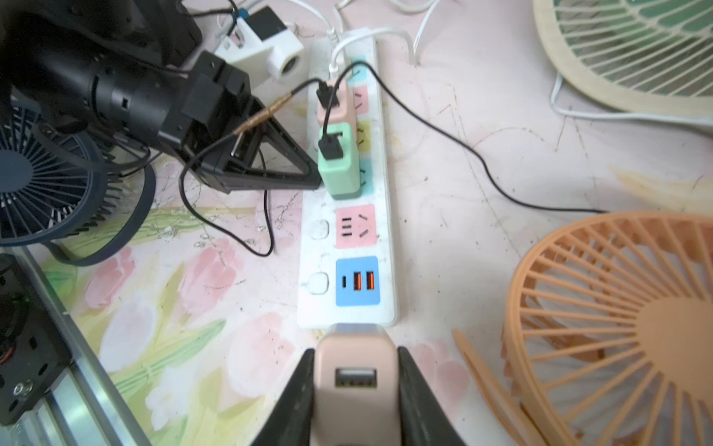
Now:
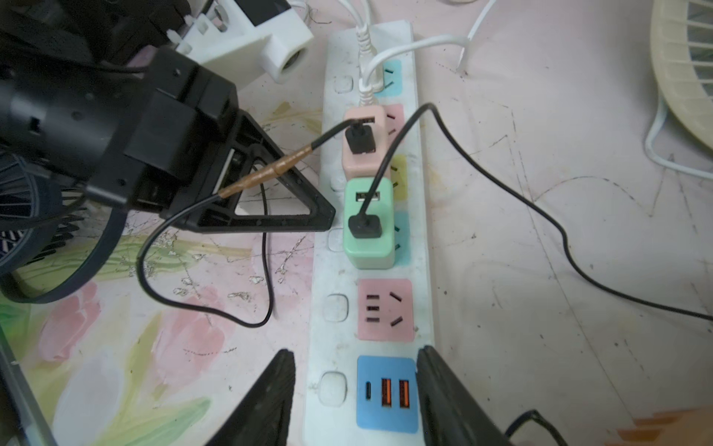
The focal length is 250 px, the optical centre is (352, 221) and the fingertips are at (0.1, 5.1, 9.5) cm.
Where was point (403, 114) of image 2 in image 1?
[367, 93]
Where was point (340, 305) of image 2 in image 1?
[323, 227]
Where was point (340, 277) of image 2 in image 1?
[322, 208]
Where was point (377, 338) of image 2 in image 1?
[350, 246]
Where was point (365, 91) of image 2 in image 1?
[334, 71]
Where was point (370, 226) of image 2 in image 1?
[333, 146]
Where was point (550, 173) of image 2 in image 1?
[482, 128]
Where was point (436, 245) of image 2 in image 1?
[397, 188]
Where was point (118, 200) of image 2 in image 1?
[176, 140]
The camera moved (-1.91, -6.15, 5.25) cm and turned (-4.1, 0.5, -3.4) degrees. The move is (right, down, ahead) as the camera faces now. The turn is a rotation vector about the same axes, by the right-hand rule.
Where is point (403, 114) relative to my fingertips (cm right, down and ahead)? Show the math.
In image 1: (367, 93)
Lens distortion: small, but non-square pixels can throw off triangulation
Estimated depth ≈ 19.2 cm
Right of the camera ≈ 3.9 cm
Down from the camera ≈ -7.6 cm
From the fingertips = (right, down, depth) - fingertips = (3.9, -7.6, 19.2) - (0.1, 5.1, 9.5) = (3.8, -12.7, 9.7) cm
Is that point where the fingertips would close? no
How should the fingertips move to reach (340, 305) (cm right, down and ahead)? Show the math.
In image 1: (323, 227)
Lens distortion: small
Corrected for the turn = (323, 227) rotated by (4.1, -0.5, 3.4) degrees = (321, 207)
Disparity in y = 207 - 305 = -98 px
Pixels from centre = 207 - 221 = -14 px
Depth = (focal length × move down - pixels from centre × move ahead) / disparity = (250 × (-6.15) - (-14) × 5.25) / (-98) = (-1537.5 - (-73.5)) / (-98) = -1464 / (-98) = 14.9 cm
Right of the camera ≈ -0.7 cm
Down from the camera ≈ 4.7 cm
From the fingertips = (right, down, depth) - fingertips = (-0.7, 4.7, 14.9) - (0.1, 5.1, 9.5) = (-0.8, -0.4, 5.4) cm
Is that point where the fingertips would close? no
